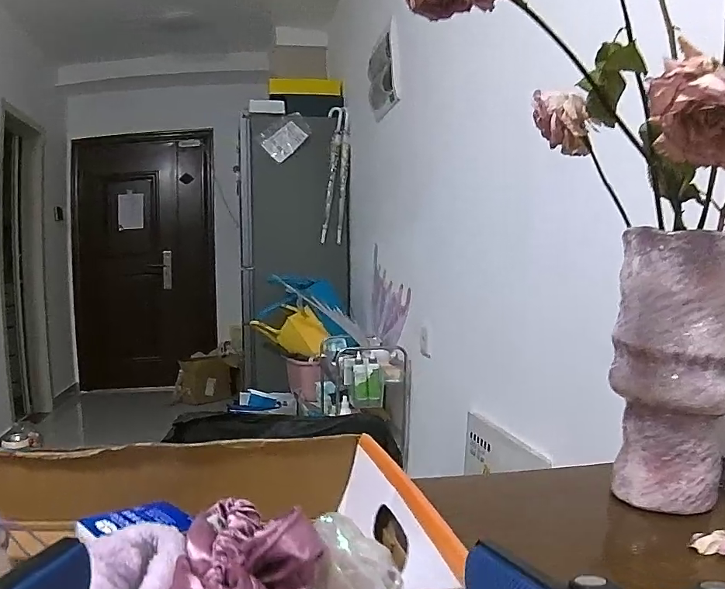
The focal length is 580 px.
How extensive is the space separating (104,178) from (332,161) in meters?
2.393

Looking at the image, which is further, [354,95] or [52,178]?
[52,178]

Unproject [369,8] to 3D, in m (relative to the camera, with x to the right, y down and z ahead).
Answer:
(0.071, -1.340, 2.457)

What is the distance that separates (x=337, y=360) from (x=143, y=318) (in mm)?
2987

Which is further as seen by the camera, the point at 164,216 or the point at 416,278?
the point at 164,216

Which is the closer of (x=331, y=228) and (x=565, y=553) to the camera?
(x=565, y=553)

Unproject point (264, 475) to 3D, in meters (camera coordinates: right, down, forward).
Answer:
(-0.073, 0.135, 0.413)

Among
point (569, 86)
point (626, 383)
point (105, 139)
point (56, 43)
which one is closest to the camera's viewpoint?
point (626, 383)

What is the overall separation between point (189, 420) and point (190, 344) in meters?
3.656

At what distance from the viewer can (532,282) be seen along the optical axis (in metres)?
1.185

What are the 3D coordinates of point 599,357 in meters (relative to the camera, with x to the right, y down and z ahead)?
(0.411, 0.092, 0.937)

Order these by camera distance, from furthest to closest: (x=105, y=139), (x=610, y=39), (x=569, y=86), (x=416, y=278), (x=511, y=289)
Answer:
(x=105, y=139) → (x=416, y=278) → (x=511, y=289) → (x=569, y=86) → (x=610, y=39)

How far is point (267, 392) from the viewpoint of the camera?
3007mm

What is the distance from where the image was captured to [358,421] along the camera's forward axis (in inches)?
44.67

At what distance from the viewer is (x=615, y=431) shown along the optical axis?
87.2 cm

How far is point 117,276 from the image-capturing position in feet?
14.588

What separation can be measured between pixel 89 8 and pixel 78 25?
29.6 centimetres

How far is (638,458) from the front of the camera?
0.462 meters

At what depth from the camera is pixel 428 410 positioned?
5.963 feet

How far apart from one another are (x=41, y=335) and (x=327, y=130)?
7.837 feet

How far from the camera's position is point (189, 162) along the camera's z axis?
457.1 centimetres

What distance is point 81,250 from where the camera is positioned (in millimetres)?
4366

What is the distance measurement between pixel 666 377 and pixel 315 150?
274.7 cm
